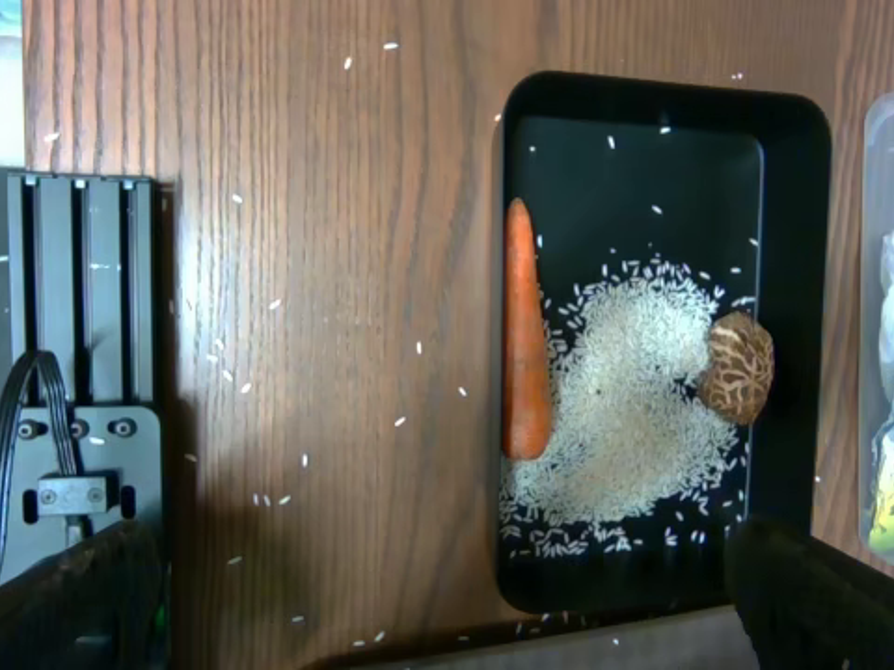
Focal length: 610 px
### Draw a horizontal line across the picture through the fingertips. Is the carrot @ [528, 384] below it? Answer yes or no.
No.

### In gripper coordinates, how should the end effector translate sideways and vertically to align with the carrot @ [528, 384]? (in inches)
To line the gripper up with the carrot @ [528, 384] in its own frame, it should move 1.7 inches right and 3.4 inches down.

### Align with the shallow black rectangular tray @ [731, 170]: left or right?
To line up with the shallow black rectangular tray @ [731, 170], the gripper must shift right.

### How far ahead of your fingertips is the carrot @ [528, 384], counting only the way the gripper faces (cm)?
Moving straight along its axis, the tool tip reaches the level of the carrot @ [528, 384] after 19.6 centimeters.

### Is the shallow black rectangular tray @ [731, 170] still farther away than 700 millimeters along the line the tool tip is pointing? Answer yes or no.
No

